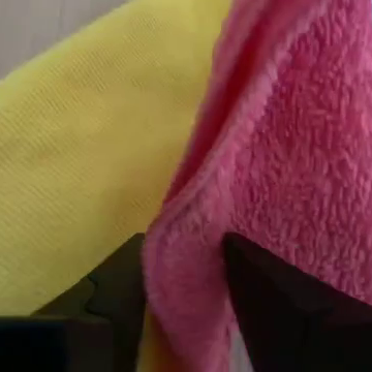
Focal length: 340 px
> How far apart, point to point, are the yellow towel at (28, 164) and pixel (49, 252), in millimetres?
28 mm
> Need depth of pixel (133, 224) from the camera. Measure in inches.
4.5 in
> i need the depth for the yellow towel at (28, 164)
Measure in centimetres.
10.1 cm
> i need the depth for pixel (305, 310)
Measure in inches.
2.5 in
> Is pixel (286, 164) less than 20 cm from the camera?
yes
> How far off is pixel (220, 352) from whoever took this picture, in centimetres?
10.7 cm
